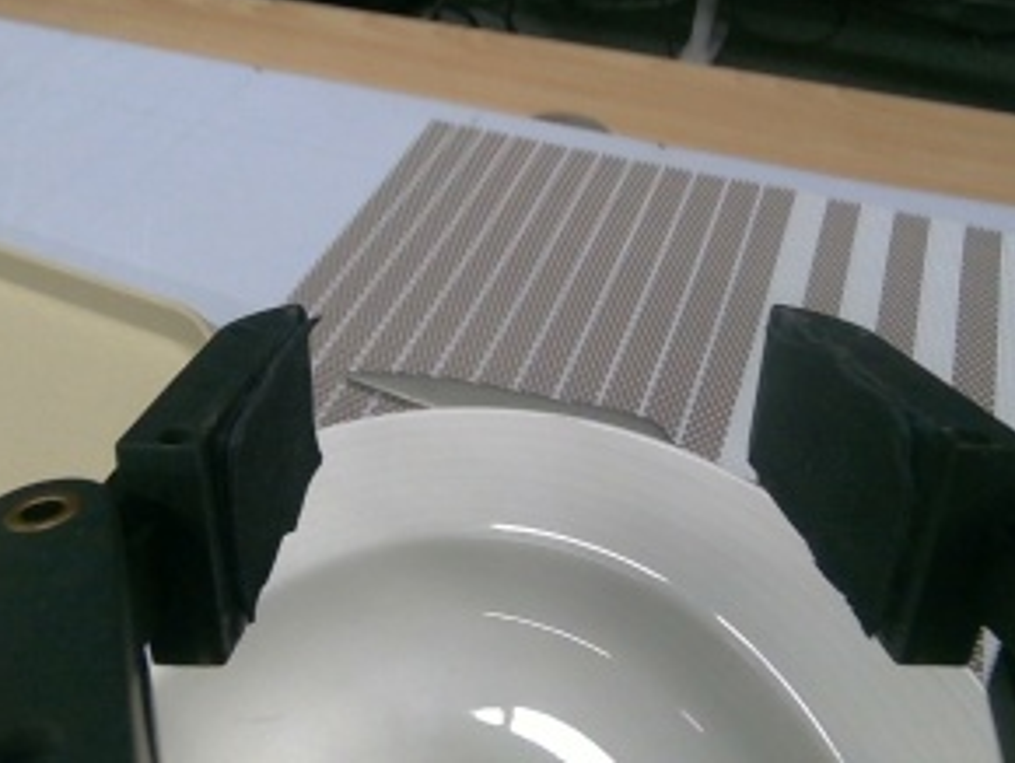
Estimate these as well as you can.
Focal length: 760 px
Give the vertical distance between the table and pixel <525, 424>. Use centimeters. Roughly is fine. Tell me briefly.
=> Its height is 3 cm.
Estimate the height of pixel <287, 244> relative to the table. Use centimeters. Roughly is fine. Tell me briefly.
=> It's 0 cm up.
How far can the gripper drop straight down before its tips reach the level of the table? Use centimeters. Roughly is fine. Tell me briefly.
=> The tips are 9 cm up.
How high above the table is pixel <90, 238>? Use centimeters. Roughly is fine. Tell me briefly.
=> Its height is 0 cm.
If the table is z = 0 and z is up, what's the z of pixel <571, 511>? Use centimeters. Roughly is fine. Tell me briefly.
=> Its height is 3 cm.
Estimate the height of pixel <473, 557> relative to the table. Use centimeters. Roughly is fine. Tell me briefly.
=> Its height is 2 cm.
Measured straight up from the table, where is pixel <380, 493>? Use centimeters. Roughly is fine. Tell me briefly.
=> Its height is 3 cm.
